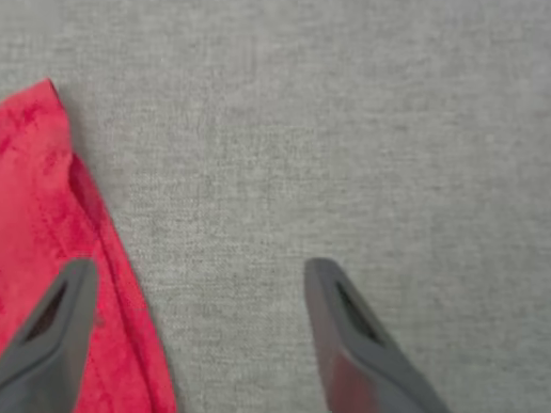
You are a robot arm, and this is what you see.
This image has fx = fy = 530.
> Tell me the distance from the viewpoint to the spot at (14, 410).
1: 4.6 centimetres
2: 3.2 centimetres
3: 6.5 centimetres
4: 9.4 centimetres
3
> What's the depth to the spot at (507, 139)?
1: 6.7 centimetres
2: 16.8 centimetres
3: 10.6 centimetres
2
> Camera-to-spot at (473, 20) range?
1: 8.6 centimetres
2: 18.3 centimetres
2
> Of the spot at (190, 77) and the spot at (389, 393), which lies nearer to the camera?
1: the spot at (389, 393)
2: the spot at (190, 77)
1
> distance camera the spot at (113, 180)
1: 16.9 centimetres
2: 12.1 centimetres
1
